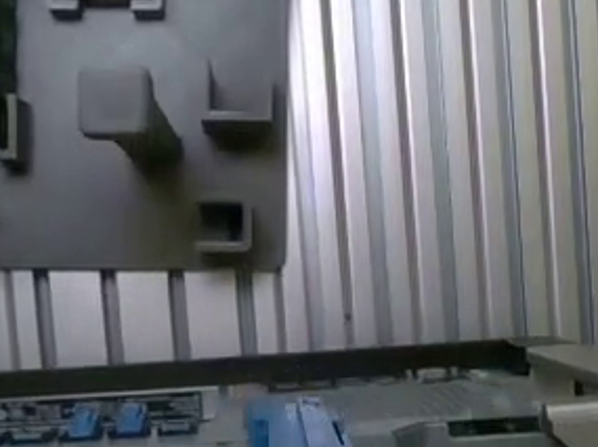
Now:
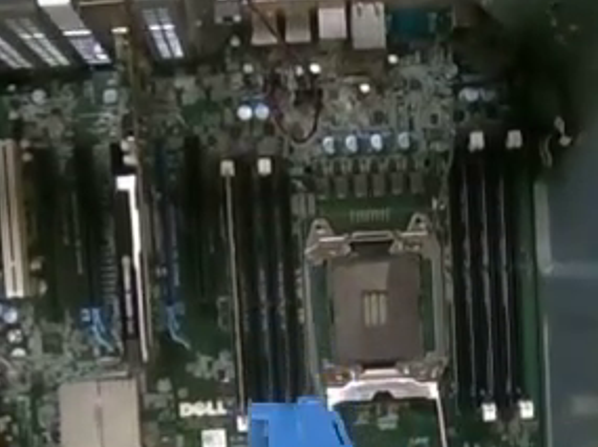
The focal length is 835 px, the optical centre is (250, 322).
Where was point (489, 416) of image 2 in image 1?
out of view
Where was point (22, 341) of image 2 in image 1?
out of view
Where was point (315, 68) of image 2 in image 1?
hidden
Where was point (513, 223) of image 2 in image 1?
out of view
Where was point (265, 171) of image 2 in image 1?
out of view
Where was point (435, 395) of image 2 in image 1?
out of view
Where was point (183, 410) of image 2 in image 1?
out of view
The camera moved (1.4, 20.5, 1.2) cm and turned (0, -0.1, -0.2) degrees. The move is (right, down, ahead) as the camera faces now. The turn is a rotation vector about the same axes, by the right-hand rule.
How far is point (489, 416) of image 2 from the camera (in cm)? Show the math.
In image 1: out of view, so can't triangulate
Depth: about 46.3 cm
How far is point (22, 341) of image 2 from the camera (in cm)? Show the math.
In image 1: out of view, so can't triangulate
Depth: about 47.2 cm
